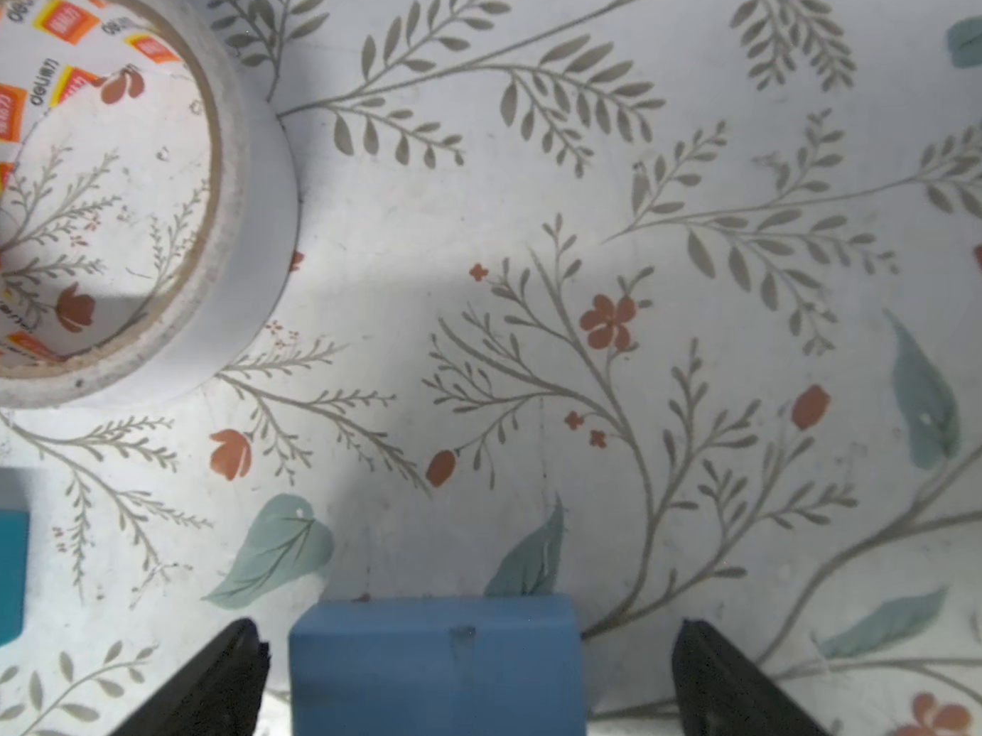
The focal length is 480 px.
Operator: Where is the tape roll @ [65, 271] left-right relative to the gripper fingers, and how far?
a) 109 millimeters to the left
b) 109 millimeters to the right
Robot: a
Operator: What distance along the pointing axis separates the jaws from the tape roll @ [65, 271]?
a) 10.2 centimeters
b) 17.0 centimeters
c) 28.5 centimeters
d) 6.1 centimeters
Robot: d
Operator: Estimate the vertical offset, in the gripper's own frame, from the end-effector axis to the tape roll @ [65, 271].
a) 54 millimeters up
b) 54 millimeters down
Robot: a
